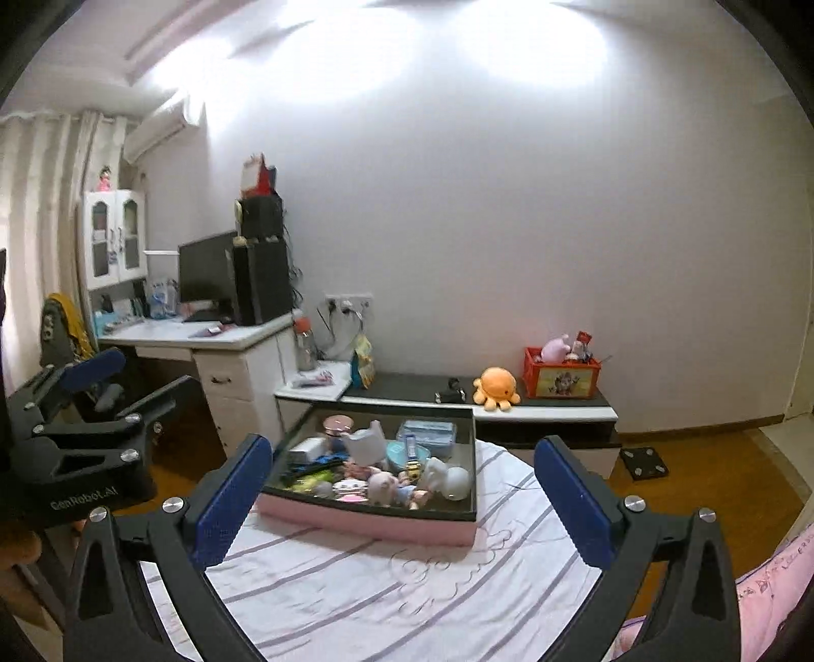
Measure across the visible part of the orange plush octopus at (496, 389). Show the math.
Actual size ≈ 15.1 cm
Opposite edges: (477, 389), (515, 389)
Size in pixels = 515 - 477 = 38 px
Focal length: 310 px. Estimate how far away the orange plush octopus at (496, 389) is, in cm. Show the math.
Depth = focal length * actual size / size in pixels = 310 * 15.1 / 38 = 123.2 cm
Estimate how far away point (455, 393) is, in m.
1.233
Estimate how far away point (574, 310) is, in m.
1.277
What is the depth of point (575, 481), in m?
0.087
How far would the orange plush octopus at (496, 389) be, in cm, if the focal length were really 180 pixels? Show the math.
Depth = focal length * actual size / size in pixels = 180 * 15.1 / 38 = 71.5 cm
